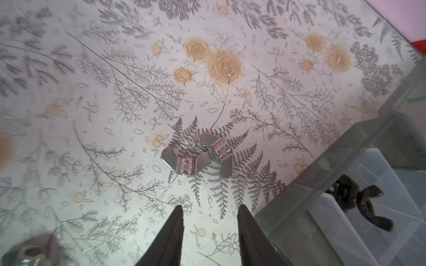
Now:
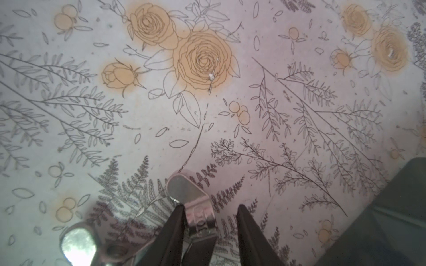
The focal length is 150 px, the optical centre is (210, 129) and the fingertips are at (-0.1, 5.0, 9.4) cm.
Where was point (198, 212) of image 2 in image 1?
[220, 145]
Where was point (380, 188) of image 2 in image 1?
[334, 141]
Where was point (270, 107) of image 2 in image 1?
[263, 92]
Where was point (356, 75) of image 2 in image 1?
[316, 73]
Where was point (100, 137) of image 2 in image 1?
[173, 106]
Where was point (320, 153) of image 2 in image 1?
[294, 119]
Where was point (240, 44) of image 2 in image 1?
[245, 58]
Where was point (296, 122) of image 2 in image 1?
[278, 101]
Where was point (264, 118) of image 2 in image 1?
[259, 98]
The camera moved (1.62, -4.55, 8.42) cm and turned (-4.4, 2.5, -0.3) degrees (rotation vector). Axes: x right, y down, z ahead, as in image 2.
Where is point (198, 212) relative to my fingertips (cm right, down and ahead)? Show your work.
Same point in image 1: (220, 145)
Lens distortion: small
With the camera's turn undone = (220, 145) rotated by (4.4, -2.5, 0.3) degrees = (213, 133)
Shift in y = 133 - 212 = -79 px
Pixels from centre = 133 - 129 = 4 px
Depth = (focal length * move down - pixels from centre * move ahead) / shift = (150 * (-4.55) - 4 * 8.42) / (-79) = (-682.5 - 33.68) / (-79) = -716.18 / (-79) = 9.1 cm
Right of the camera: about -0.8 cm
Down from the camera: about 4.7 cm
From the fingertips = (right, down, depth) - fingertips = (-0.8, 4.7, 9.1) - (-0.1, 5.0, 9.4) = (-0.7, -0.3, -0.3) cm
Between the fingers? yes
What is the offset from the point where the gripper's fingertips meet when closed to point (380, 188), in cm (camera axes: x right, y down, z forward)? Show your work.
Same point in image 1: (334, 141)
Lens distortion: small
With the camera's turn undone = (334, 141) rotated by (4.4, -2.5, 0.3) degrees = (323, 130)
Shift in y = 130 - 188 = -58 px
Pixels from centre = 130 - 129 = 1 px
Depth = (focal length * move down - pixels from centre * move ahead) / shift = (150 * (-4.55) - 1 * 8.42) / (-58) = (-682.5 - 8.42) / (-58) = -690.92 / (-58) = 11.9 cm
Right of the camera: about 13.5 cm
Down from the camera: about 4.4 cm
From the fingertips = (right, down, depth) - fingertips = (13.5, 4.4, 11.9) - (-0.1, 5.0, 9.4) = (13.6, -0.6, 2.5) cm
Between the fingers? no
